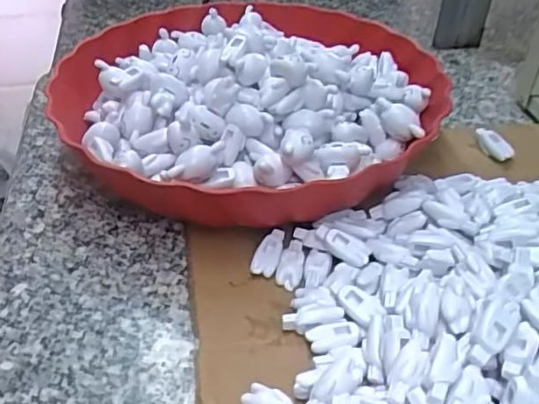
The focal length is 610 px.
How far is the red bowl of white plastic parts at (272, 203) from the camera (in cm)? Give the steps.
Edge pixels: (46, 104), (452, 104)
Real size ≈ 26.3 cm
Size in the image = 452 - 46 = 406 px
Depth = focal length · real size / size in the image = 610 · 26.3 / 406 = 39.5 cm
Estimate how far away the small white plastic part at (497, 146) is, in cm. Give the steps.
Edge pixels: (476, 128), (508, 159)
Real size ≈ 2.9 cm
Size in the image = √((508 - 476)² + (159 - 128)²) = 45 px
Depth = focal length · real size / size in the image = 610 · 2.9 / 45 = 39.3 cm
